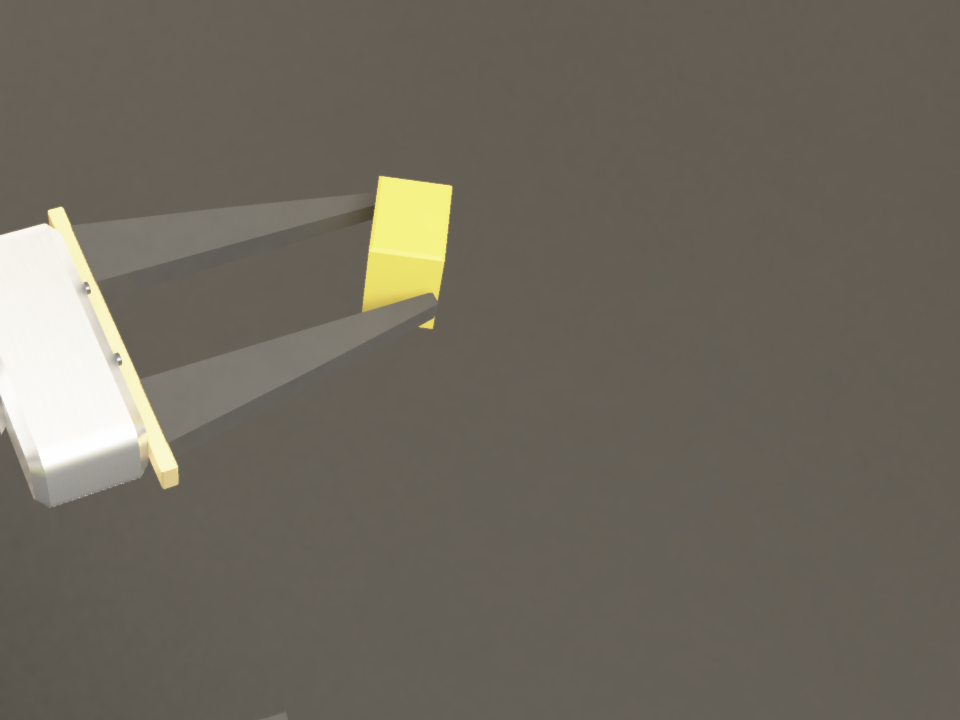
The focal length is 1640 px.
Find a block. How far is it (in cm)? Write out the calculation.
Position in the image: (406, 242)
Opposite edges: (401, 300), (416, 181)
Apparent size = √((416 - 401)² + (300 - 181)²) = 120 px
Physical size ≈ 4.6 cm
Distance = focal length × physical size / apparent size = 1640 × 4.6 / 120 = 62.9 cm
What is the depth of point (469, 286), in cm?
221.5
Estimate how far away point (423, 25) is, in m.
2.618
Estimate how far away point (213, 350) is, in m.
2.116
